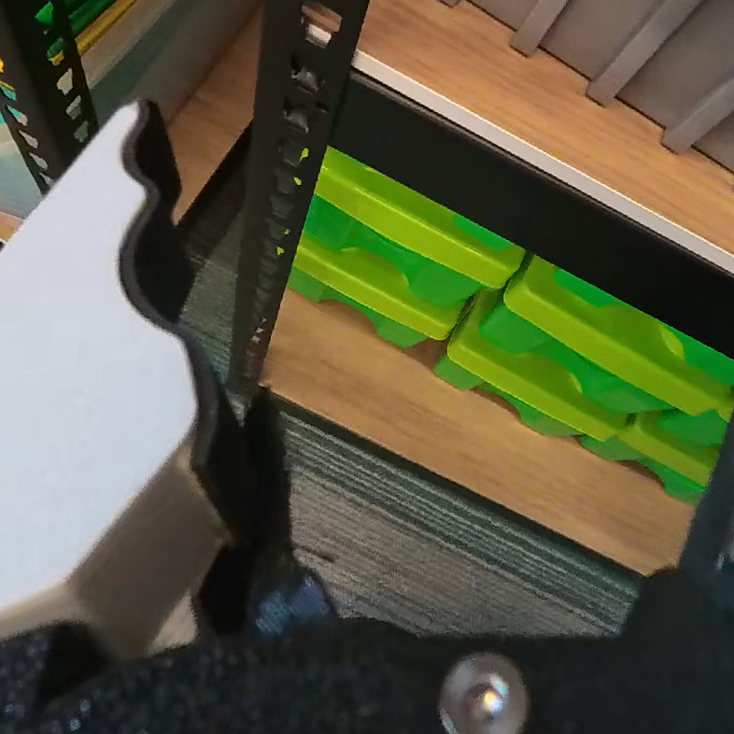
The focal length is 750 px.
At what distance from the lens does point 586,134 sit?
0.237 meters

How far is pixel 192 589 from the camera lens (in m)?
0.083

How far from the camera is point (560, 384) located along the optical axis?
27.52 inches

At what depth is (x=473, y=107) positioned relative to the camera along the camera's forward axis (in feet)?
0.755
